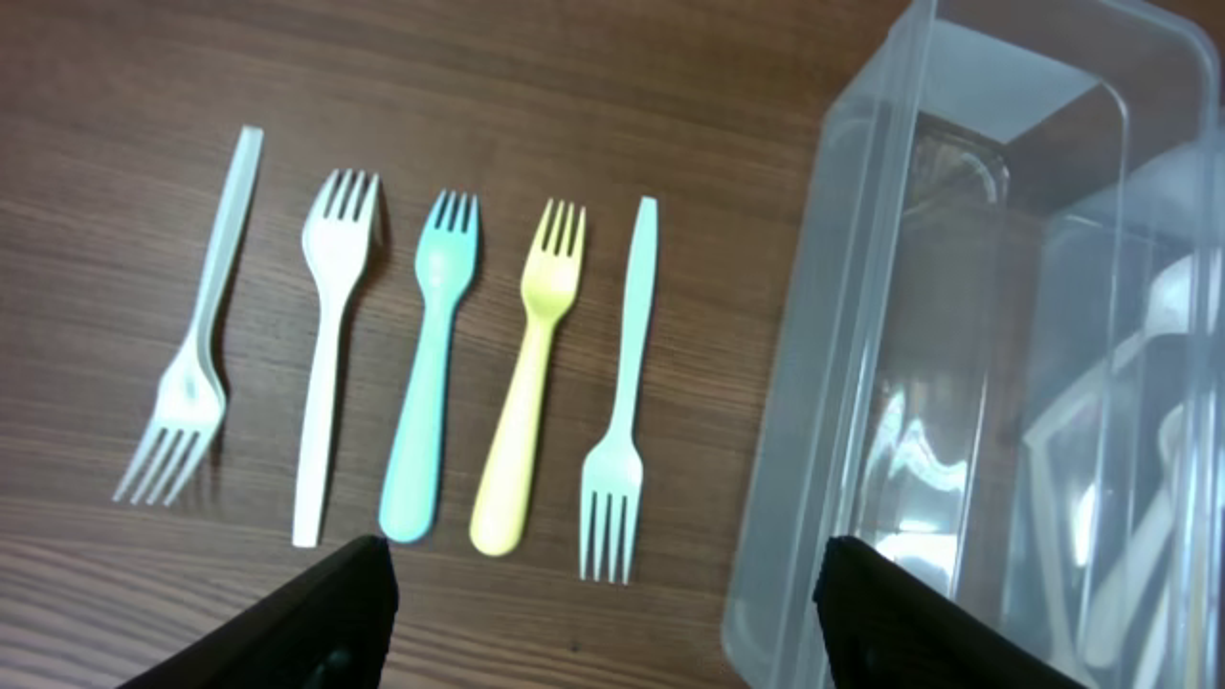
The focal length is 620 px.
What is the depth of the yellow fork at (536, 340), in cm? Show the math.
Physical size: about 16.4 cm
Opposite edges: (489, 553), (567, 204)
Size in pixels = sqrt((567 - 489)^2 + (553 - 204)^2) = 358 px
Distance = focal length * physical size / size in pixels = 620 * 16.4 / 358 = 28.4 cm
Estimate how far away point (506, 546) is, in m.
0.266
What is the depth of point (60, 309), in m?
0.258
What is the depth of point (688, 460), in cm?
29.0
